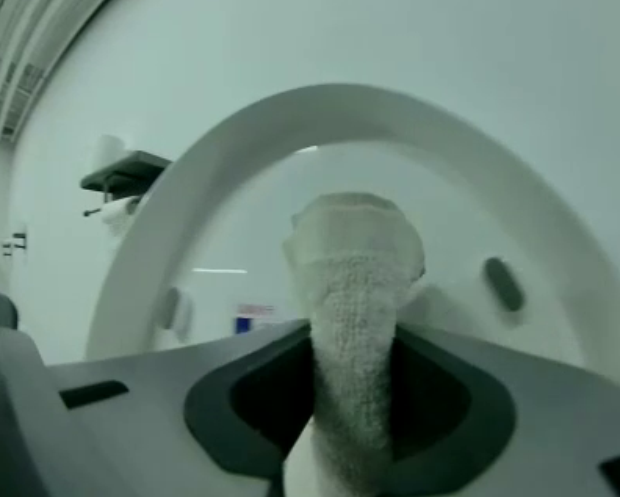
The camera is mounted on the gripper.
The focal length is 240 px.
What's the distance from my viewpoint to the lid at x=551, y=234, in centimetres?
10.1
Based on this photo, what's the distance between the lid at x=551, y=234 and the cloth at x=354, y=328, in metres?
0.135
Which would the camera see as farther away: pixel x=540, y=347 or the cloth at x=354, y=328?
pixel x=540, y=347
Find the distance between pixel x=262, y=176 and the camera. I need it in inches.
8.3
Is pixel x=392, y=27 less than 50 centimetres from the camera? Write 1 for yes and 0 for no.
1
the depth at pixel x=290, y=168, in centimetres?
20.5
